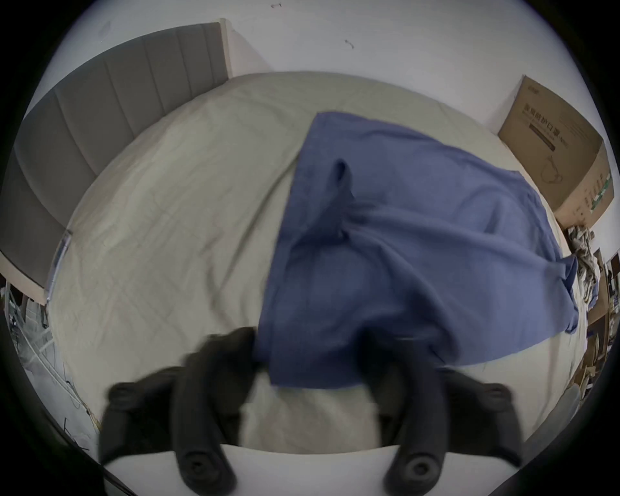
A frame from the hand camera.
Prompt: What's the z-distance of point (281, 216) from the camera in centimetres?
Response: ~15.4 cm

Prompt: If I'm looking through this camera, how far away is point (172, 310) in centimetres?
Response: ~11.1 cm

Prompt: Tell me the distance from the viewpoint to point (225, 217). (Unit: centimetres)
Response: ~15.3 cm

Prompt: How much is the distance from point (216, 203) to point (281, 216) in centimetres?
Response: ~7.0 cm

